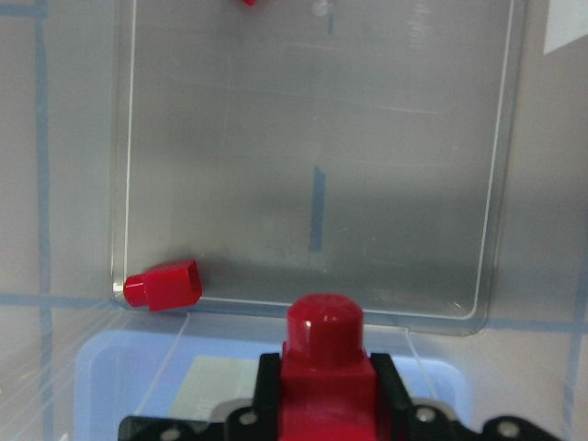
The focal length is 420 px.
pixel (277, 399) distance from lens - 126 millimeters
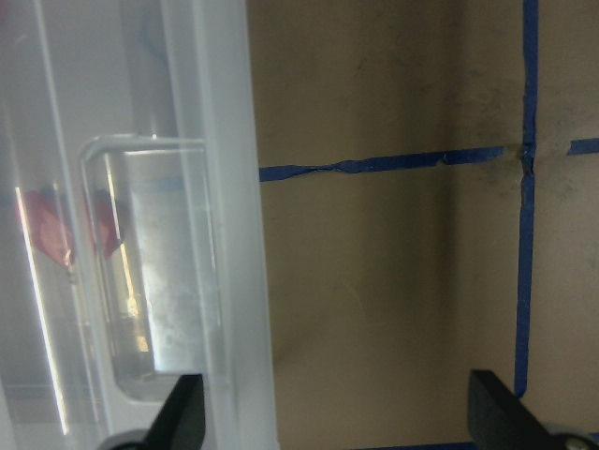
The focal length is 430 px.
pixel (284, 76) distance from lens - 297 millimeters
